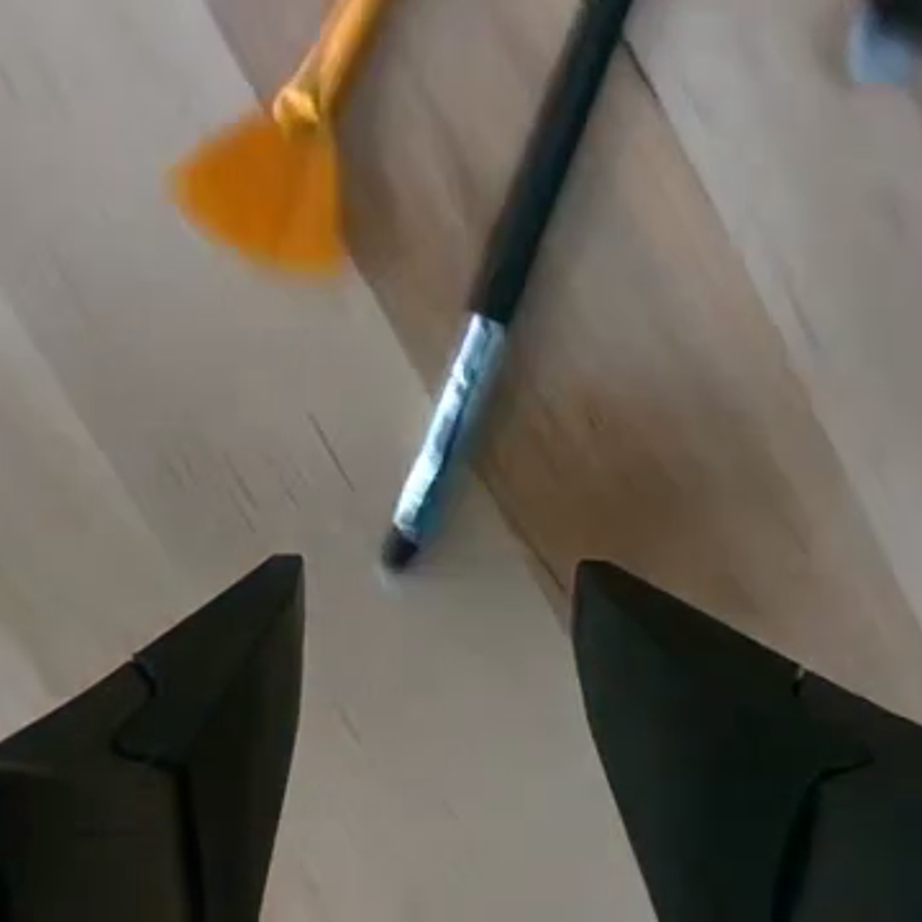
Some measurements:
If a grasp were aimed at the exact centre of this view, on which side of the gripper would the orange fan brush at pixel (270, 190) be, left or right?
Left

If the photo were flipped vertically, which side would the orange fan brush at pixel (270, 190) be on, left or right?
Left

